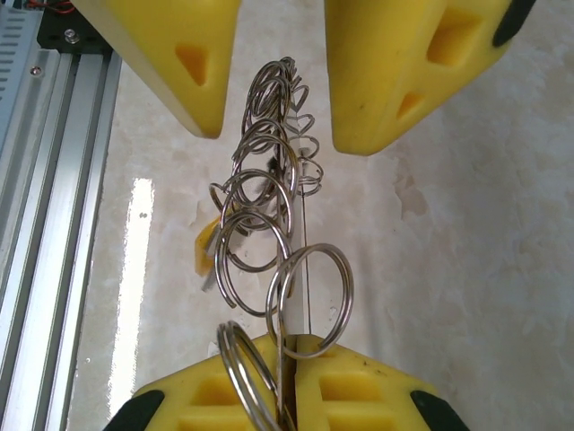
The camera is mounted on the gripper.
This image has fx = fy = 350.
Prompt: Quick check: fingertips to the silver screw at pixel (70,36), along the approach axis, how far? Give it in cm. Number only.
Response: 31.7

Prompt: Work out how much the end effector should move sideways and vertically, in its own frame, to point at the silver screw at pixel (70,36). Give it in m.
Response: 0.211 left; 0.085 up

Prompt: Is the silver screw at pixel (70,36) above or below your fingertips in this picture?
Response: above

